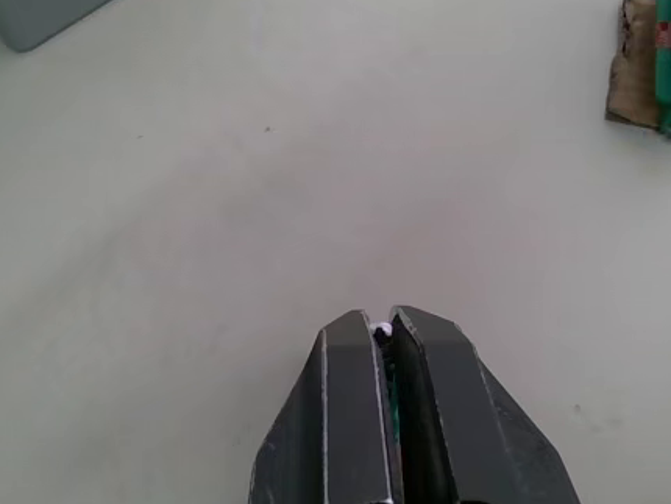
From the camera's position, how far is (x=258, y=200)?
13.9 cm

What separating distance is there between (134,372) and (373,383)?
0.220 ft

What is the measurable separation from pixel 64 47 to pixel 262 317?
0.306 ft

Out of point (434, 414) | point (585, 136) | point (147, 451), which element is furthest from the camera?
point (585, 136)

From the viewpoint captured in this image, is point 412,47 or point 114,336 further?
point 412,47

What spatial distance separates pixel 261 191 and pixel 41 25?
74mm

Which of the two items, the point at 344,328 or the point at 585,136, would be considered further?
the point at 585,136

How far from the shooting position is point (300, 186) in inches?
5.53

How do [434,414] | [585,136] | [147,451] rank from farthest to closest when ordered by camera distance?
[585,136], [147,451], [434,414]

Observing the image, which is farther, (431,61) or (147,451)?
(431,61)

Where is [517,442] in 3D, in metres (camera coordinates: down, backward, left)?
(0.021, -0.066, -0.020)

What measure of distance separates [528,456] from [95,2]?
0.16 meters

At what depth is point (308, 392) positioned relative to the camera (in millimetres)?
75

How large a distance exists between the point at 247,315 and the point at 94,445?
39 mm

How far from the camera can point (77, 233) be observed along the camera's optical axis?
136mm

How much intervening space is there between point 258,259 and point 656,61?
103 mm

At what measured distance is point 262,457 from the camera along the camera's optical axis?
2.66 inches

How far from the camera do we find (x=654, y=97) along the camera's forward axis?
15.0 cm

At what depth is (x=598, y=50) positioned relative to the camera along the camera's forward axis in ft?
0.52

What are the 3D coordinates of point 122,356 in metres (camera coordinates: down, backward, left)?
(0.021, -0.124, 0.044)

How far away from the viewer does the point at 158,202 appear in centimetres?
13.9

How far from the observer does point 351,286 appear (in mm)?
129

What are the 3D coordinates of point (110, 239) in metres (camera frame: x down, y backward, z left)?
(-0.003, -0.135, 0.050)
